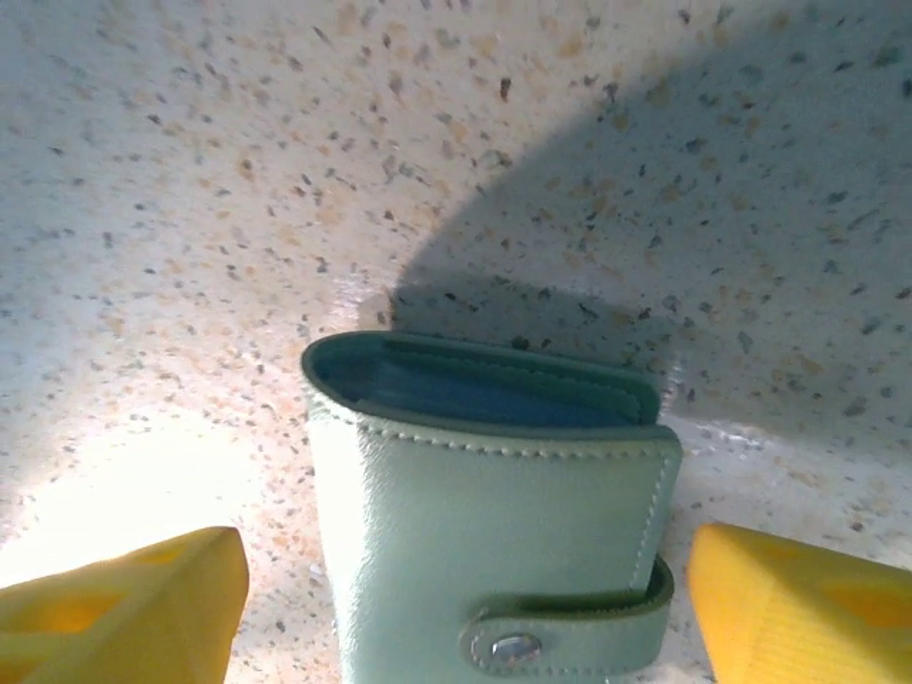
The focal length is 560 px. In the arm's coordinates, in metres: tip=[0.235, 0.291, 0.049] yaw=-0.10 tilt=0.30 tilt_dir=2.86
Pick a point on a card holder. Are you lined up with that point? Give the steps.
Card holder: at (495, 480)
Spot straight below the gripper: (477, 527)
Error right in the image ≈ 0.003 m
Error up in the image ≈ 0.010 m
Image right, in the arm's axes = (cos(yaw), sin(yaw)) = (cos(-0.10), sin(-0.10)) = (0.995, -0.100)
Image up, in the arm's axes = (-sin(yaw), cos(yaw)) = (0.100, 0.995)
Move = error right · image right + error up · image up = 0.003 · (0.995, -0.100) + 0.010 · (0.100, 0.995) = (0.004, 0.010) m
Target = tip + move = (0.235, 0.291) + (0.004, 0.010) = (0.239, 0.301) m
Distance to move = √(0.004² + 0.010²) = 0.011 m
Lined up (within 0.02 m)? 0.011 < 0.02, so yes
